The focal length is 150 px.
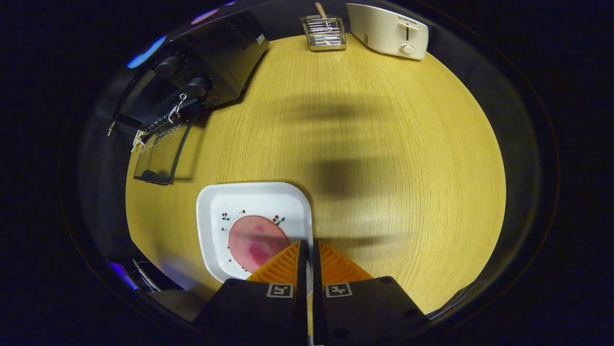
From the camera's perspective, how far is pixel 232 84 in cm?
15.4

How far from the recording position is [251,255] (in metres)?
0.142

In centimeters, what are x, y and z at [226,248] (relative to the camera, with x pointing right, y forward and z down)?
(-10.7, 15.2, 10.6)

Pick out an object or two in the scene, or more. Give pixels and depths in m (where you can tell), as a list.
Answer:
- cream pop-up toaster [386, 31]
- wooden table [383, 168]: 0.141 m
- small wire holder [326, 33]
- black toaster oven [206, 62]
- white square plate [254, 197]: 0.156 m

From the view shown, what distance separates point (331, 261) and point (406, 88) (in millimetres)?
239

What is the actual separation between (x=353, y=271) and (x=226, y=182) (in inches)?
6.84

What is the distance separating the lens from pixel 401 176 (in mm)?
137

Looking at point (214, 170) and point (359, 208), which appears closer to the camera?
point (359, 208)

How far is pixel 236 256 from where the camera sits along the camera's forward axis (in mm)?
145

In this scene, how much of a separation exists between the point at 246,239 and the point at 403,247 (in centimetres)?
17.2

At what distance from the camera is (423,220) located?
0.125 m

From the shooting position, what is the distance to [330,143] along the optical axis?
0.153 metres

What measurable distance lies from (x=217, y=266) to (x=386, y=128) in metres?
0.292

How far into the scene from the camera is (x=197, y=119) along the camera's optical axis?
20.2cm

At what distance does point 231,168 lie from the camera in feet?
0.565

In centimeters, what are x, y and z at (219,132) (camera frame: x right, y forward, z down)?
(-13.1, 18.5, -7.0)

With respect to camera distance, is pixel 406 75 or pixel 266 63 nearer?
pixel 406 75
